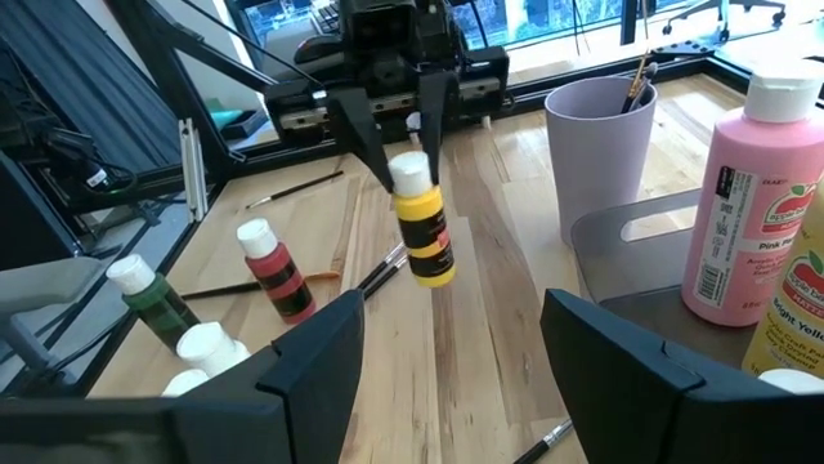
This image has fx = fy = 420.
If the wrist rolled 180 degrees so the camera is upside down, would the green bottle seen at (x=152, y=298) show up to the left or right of the yellow-labelled bottle seen at (x=419, y=200)?
right
If the yellow-labelled bottle seen at (x=419, y=200) and the red bottle seen at (x=271, y=263) traded places, would the red bottle seen at (x=271, y=263) then be on the left or right of the yellow-labelled bottle seen at (x=419, y=200) in the photo?
right
Sweeping the red bottle seen at (x=271, y=263) closer to the white cap seen at (x=130, y=272): fingers go on which side of the red bottle seen at (x=271, y=263), right or left, in the camera view?
right
